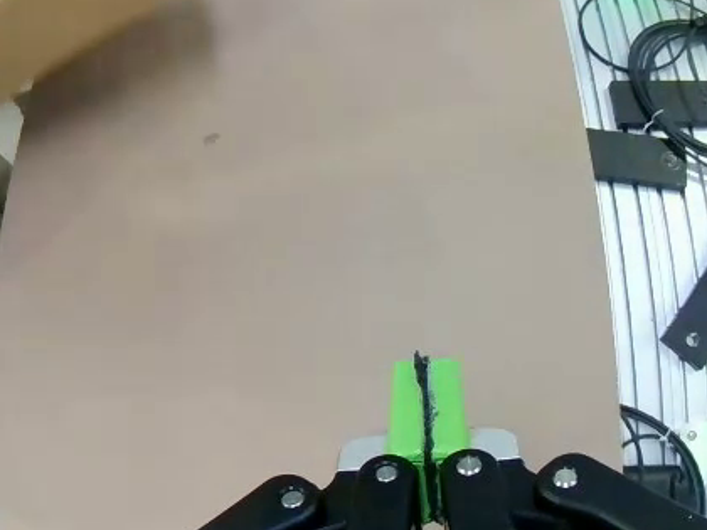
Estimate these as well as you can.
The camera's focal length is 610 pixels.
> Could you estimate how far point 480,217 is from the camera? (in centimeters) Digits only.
51.8
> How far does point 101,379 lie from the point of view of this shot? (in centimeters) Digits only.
52.3
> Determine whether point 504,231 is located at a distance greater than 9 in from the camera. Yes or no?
Yes.
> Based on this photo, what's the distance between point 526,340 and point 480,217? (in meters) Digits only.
0.113
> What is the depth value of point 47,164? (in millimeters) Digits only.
592
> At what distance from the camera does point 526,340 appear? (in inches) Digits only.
19.2
